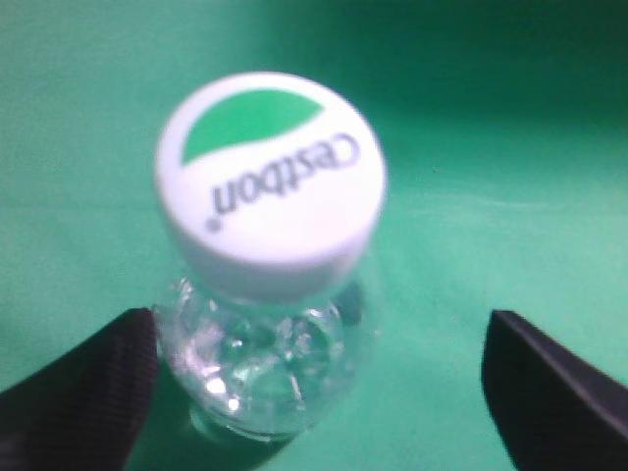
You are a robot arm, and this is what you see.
Tell me the distance from the camera to the spot at (136, 25). Measure in m. 0.327m
Estimate how far from the lens the spot at (122, 299) is. Measure in m. 0.242m
Which one is deeper in the image, the spot at (330, 450) or the spot at (436, 147)? The spot at (436, 147)
What's the camera depth reading for the spot at (522, 321) (m)? 0.111m
Let me know the depth of the spot at (530, 89). Measure in m. 0.319m
The spot at (157, 108) — depth (m)? 0.297m
How far apart are the spot at (530, 89) and the spot at (330, 450) in real space, point to point (m)? 0.253m
